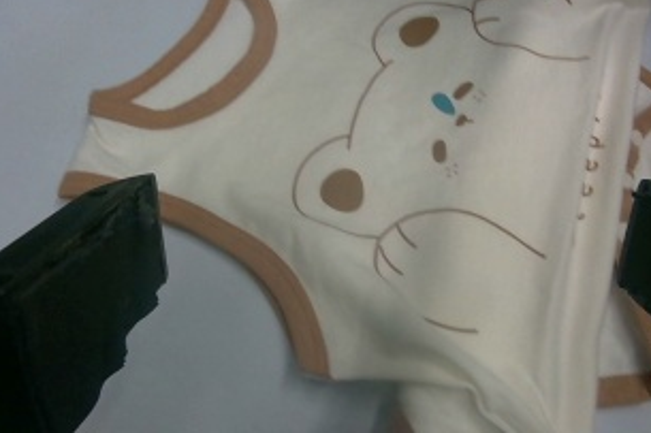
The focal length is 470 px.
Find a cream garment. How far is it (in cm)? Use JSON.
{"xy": [383, 146], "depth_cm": 23.2}
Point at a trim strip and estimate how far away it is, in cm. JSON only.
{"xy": [188, 216], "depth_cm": 20.9}
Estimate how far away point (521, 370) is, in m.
0.18
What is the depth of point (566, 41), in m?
0.26
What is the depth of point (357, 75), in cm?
25.4
